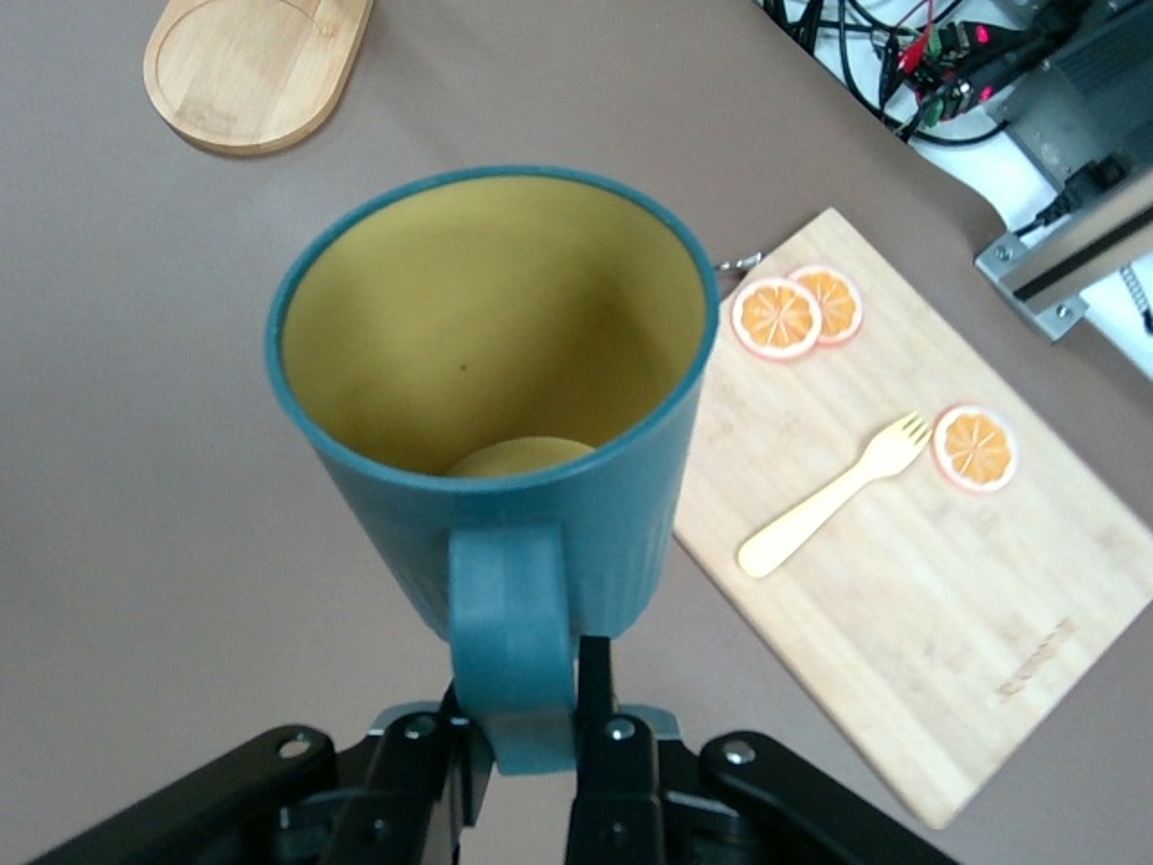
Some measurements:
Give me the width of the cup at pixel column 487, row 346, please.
approx. 7.4 centimeters

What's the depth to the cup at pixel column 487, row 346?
approx. 17.7 centimeters

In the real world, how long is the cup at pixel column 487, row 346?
approx. 10.8 centimeters

